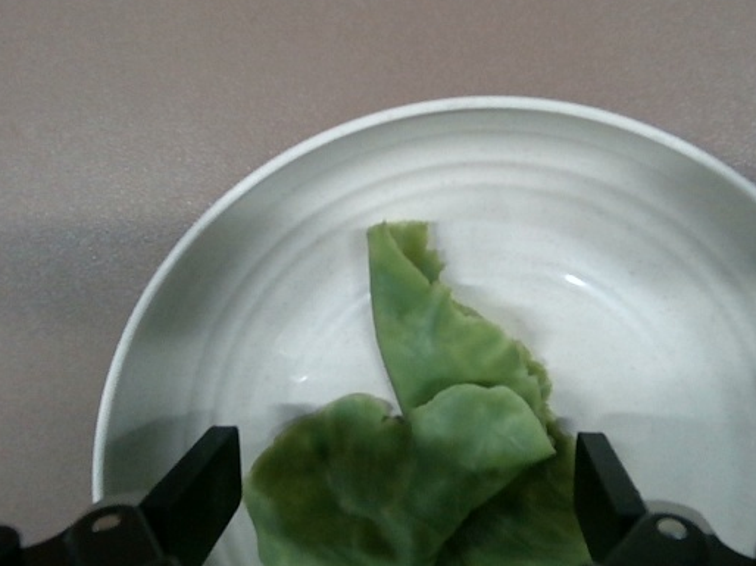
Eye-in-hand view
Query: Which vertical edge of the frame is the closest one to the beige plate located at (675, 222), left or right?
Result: Right
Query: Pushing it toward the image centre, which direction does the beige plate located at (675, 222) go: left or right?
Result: Left
